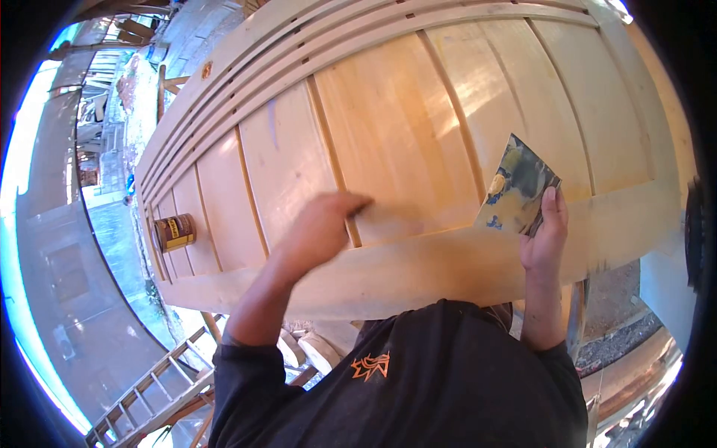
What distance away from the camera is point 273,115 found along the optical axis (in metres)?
0.403

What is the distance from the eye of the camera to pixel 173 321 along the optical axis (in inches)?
146.12

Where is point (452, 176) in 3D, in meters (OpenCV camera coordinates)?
(0.145, -0.082, 0.307)

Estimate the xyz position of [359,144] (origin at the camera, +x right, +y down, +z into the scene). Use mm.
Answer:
(11, -142, 351)

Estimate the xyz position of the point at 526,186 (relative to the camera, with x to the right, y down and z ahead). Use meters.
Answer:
(0.206, -0.055, 0.210)

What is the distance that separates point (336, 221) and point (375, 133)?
17.4cm

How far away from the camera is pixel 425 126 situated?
0.303 metres

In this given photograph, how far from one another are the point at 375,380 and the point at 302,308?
0.958 ft

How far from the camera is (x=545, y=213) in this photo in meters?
0.202

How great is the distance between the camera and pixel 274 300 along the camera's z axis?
24.3cm

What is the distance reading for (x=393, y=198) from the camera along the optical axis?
34.9cm

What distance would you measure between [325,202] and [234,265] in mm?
405

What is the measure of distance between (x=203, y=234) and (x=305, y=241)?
0.525 metres

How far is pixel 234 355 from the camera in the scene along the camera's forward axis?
23.5cm

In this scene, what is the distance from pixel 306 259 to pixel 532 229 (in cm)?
28.6

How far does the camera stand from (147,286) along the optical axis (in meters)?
3.584

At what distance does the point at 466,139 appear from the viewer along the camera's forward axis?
28.7 cm

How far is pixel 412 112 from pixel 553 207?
0.240 metres
